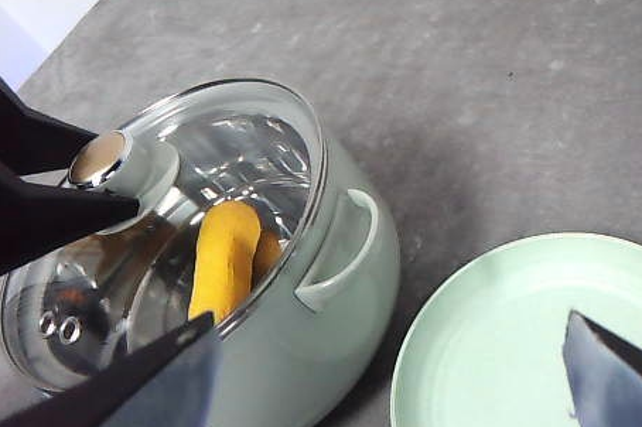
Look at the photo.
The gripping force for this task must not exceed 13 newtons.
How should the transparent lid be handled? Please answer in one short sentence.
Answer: It should be gripped firmly by its knob and moved gently to avoid striking the glass.
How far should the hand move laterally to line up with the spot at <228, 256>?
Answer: 114 millimetres to the left.
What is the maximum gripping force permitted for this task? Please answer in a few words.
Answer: 13 newtons
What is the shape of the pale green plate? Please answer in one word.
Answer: Round
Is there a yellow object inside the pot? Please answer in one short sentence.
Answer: Yes, there is a yellow object inside the pot.
